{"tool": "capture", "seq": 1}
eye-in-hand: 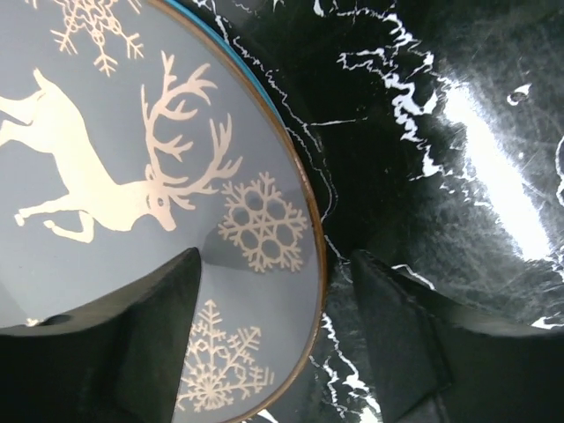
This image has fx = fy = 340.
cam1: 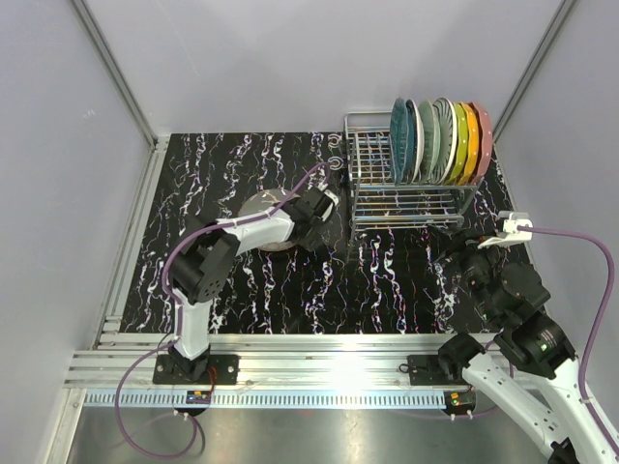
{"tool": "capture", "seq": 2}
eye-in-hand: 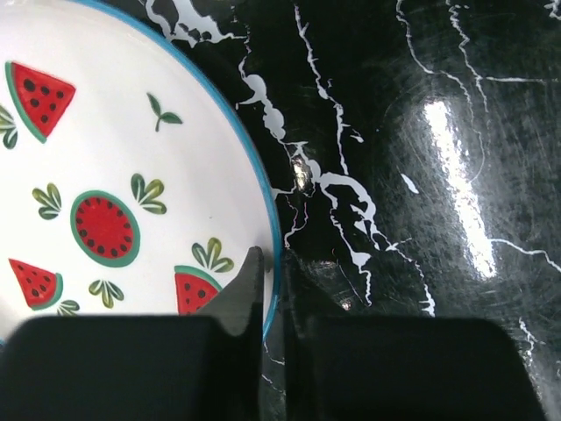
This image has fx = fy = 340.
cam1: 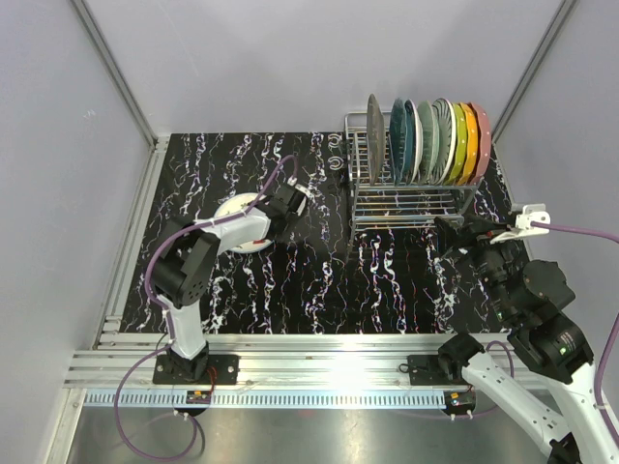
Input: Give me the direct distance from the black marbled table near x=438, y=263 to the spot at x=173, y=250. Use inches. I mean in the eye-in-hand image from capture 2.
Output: 4.8
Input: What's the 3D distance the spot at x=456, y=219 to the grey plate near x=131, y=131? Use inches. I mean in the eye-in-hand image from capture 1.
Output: 5.4
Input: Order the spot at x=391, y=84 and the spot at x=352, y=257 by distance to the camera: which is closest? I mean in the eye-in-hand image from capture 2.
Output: spot at x=391, y=84
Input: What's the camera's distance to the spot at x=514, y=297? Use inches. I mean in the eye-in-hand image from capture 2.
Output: 5.6
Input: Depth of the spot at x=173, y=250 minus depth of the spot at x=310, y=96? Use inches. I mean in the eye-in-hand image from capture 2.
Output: 1.2
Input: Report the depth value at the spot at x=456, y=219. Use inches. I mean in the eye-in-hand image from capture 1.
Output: 5.3
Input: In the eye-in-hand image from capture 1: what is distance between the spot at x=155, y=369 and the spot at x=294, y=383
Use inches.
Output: 4.6
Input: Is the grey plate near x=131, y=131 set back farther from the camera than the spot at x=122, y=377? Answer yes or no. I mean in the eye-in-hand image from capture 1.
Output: Yes.
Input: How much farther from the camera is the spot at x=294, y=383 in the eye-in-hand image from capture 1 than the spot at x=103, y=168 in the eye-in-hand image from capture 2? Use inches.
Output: 1.2
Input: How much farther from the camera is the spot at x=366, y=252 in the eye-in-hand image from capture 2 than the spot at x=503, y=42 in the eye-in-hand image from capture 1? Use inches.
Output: 1.6
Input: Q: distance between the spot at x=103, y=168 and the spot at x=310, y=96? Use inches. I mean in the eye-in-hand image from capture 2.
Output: 4.0
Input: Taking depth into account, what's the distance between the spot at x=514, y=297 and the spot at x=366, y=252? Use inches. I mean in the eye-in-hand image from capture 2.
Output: 2.5
